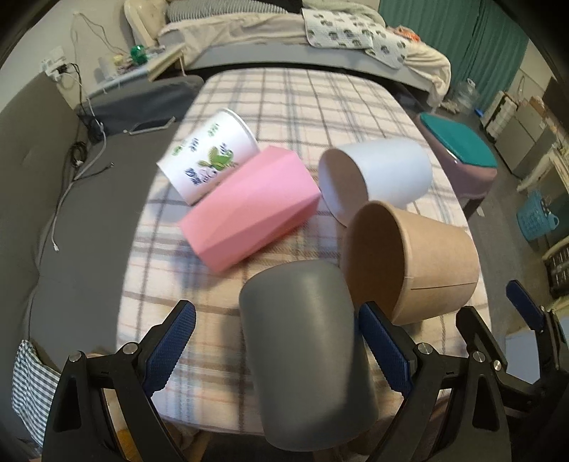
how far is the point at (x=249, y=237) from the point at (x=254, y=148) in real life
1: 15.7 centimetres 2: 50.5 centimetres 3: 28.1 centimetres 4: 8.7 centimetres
4

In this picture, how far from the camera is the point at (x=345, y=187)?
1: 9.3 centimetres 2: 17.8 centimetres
2

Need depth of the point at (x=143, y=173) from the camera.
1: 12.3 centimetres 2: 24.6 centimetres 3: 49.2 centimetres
3

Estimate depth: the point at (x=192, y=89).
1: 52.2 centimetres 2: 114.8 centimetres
1

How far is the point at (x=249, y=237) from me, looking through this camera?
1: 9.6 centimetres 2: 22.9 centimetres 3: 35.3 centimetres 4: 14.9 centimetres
4

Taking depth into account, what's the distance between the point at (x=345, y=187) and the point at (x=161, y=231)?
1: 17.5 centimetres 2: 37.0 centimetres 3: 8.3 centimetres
1

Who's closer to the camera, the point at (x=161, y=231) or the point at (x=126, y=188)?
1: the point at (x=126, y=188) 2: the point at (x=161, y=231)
2

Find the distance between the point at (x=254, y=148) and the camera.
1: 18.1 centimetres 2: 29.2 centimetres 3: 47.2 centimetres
1

